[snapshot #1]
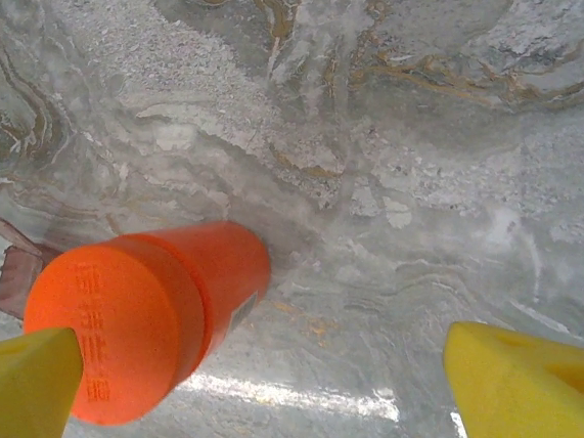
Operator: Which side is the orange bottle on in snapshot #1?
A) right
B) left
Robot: B
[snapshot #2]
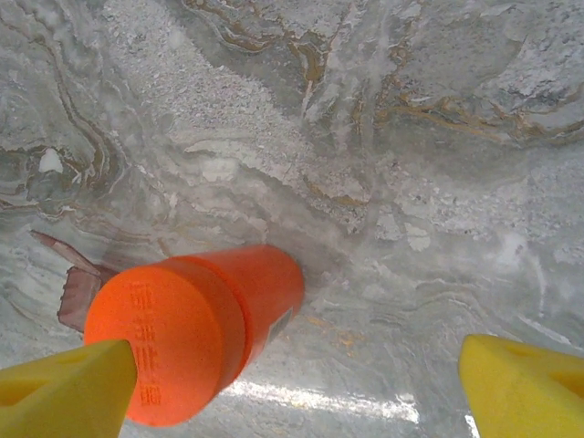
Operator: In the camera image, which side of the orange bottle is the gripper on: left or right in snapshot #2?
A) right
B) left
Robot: A
